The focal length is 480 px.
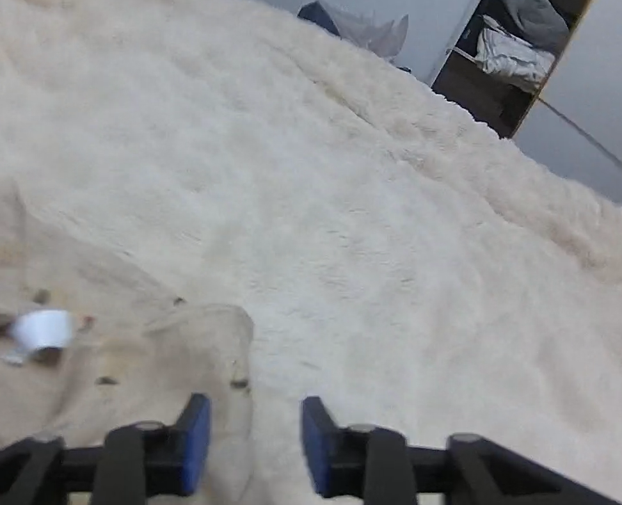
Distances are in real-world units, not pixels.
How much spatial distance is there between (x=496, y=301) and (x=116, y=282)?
32.6cm

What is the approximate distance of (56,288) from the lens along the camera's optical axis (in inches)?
7.27

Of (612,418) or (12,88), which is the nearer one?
(12,88)

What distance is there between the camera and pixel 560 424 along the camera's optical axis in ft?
1.001

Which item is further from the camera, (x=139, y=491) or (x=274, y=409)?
(x=274, y=409)

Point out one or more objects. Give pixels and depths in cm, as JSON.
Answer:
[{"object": "fluffy cream blanket", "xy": [370, 210], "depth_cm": 41.3}]

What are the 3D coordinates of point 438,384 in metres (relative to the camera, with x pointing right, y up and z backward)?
(0.077, -0.077, -0.270)

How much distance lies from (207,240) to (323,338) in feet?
0.278

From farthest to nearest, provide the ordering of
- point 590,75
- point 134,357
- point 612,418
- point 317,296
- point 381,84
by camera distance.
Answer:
point 590,75
point 381,84
point 612,418
point 317,296
point 134,357

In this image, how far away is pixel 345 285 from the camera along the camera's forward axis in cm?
30.2

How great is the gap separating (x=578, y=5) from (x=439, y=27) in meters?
0.584

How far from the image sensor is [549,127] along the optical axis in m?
1.532

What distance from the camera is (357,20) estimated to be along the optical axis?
1.751 m

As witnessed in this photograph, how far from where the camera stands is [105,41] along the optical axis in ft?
1.417

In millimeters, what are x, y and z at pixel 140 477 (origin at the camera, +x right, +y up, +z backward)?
(-28, -37, -69)

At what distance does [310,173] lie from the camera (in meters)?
0.411

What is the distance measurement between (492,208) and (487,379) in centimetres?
41.2

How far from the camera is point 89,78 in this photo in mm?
355
